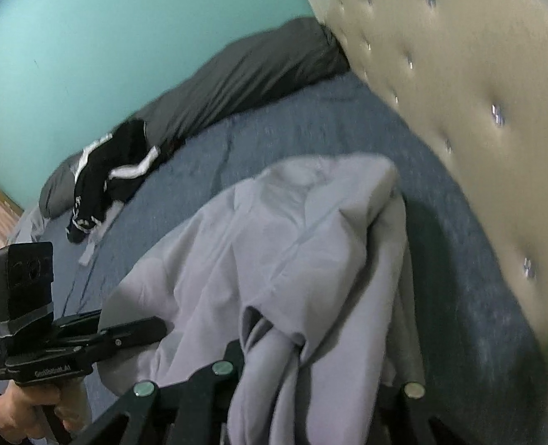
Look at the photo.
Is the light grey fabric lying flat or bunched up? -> It is bunched up and draped in loose folds.
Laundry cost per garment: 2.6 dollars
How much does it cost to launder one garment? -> 2.6 dollars
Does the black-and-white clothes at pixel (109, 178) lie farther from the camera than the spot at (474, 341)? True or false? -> True.
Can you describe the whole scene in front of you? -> A light grey piece of fabric is held up in front of me above a bed with a dark blue-grey cover. A cream tufted panel with shiny studs is on the right, and a long dark grey bundle lies along the far side by a teal wall. Some black and white clothing lies on the left, and part of another black gripper device with a hand on it shows at the left edge.
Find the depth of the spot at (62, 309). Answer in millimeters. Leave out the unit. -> 539
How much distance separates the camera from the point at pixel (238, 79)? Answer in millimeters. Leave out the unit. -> 730
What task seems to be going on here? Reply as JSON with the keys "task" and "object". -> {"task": "handling a garment over a bed, perhaps to fold or tidy it", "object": "light grey fabric"}
